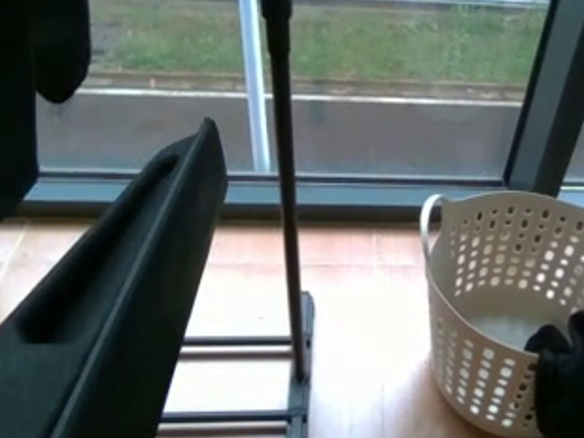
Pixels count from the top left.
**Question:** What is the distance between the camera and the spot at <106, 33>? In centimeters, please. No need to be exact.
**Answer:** Roughly 134 cm.

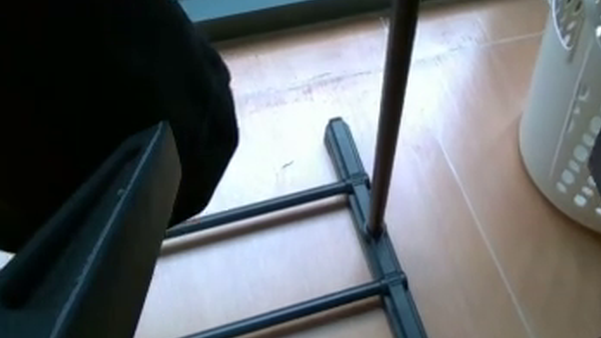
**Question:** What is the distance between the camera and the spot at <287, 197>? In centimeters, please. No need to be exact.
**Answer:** Roughly 84 cm.

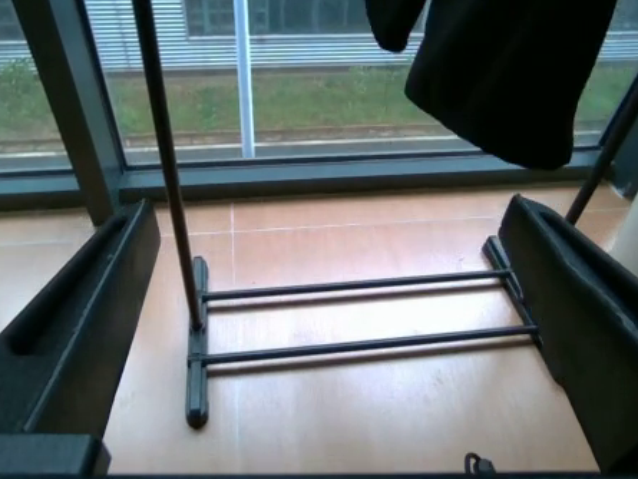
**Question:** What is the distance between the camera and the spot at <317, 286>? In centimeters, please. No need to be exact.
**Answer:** Roughly 109 cm.

